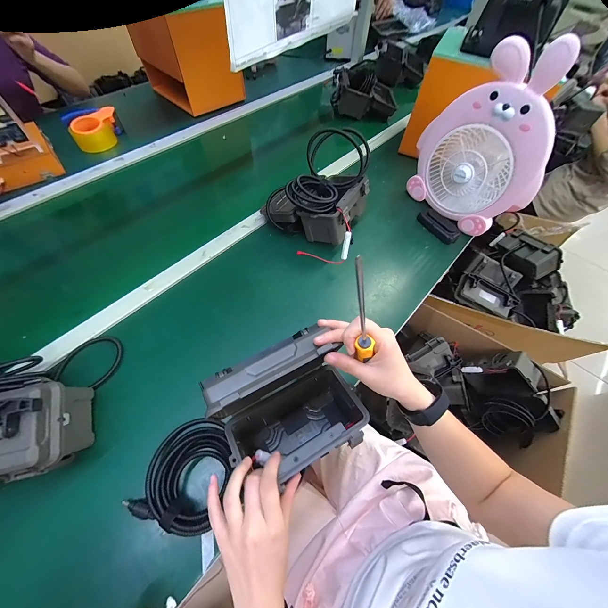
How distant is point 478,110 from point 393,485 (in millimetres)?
757

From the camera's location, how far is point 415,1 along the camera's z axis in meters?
1.49

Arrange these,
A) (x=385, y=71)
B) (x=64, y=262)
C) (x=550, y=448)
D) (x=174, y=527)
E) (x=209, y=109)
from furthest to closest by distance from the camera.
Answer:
(x=385, y=71)
(x=209, y=109)
(x=64, y=262)
(x=550, y=448)
(x=174, y=527)

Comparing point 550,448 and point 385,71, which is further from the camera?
point 385,71

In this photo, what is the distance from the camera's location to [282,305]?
21.44 inches

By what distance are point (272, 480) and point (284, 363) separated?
0.13 metres

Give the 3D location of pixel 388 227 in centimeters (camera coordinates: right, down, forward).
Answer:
(20.9, -18.9, 65.5)

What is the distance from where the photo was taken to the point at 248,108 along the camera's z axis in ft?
3.12

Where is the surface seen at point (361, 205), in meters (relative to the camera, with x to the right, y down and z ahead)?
(0.136, -0.235, 0.628)

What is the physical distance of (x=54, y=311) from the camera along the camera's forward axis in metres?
0.77

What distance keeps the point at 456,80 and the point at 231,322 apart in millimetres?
713

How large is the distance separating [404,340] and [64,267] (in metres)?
1.08

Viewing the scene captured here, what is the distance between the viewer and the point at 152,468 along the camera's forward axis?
369 mm

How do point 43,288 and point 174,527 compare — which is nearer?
point 174,527

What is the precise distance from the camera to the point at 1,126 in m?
0.58

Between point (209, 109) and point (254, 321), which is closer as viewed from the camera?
point (254, 321)

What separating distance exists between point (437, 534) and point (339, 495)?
194mm

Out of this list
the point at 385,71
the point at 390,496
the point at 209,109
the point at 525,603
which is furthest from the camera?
the point at 385,71

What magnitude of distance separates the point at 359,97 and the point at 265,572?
3.801ft

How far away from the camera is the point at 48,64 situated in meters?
0.81

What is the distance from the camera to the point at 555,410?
2.290 feet

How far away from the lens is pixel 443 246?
0.64 meters

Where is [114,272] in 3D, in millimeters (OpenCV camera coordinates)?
(-659, -111, 918)
